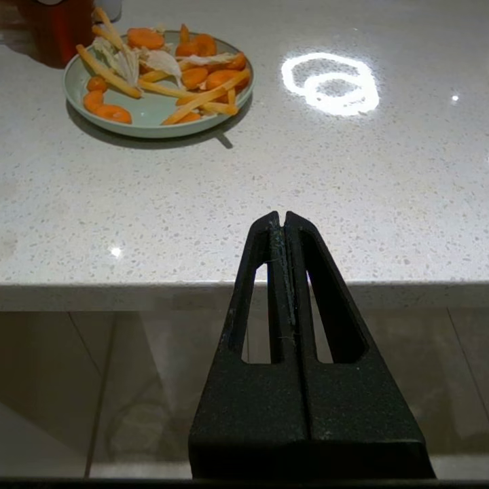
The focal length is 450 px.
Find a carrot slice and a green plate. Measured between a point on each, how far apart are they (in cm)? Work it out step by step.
Carrot slice: at (142, 38), depth ≈ 47.5 cm
Green plate: at (151, 107), depth ≈ 44.6 cm
Gap across the image ≈ 8.6 cm
Depth gap = 47.5 - 44.6 = 2.9 cm
Distance = √(gap across the image² + depth gap²) = √(8.6² + 2.9²) = 9.1 cm
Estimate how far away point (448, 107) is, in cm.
48.7
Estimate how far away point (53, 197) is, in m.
0.372
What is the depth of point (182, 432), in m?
1.074
